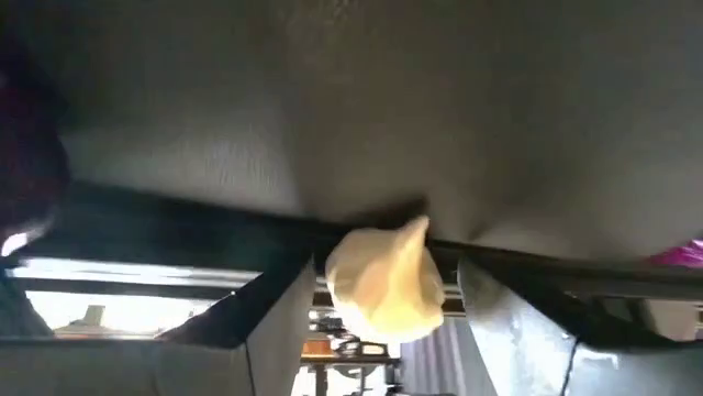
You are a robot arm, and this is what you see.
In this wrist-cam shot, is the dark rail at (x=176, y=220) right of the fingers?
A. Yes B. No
B
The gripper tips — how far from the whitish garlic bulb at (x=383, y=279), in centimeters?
1.6 cm.
